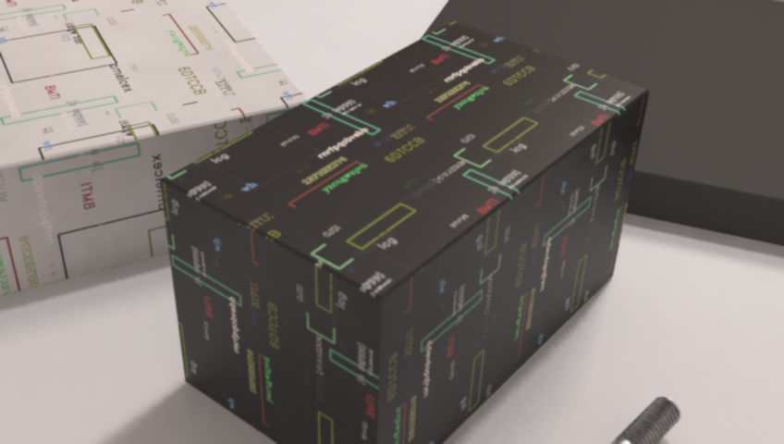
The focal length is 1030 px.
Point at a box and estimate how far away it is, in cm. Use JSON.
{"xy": [400, 239], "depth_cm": 27.2}
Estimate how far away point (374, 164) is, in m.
0.301
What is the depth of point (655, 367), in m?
0.352
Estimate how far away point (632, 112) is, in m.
0.339
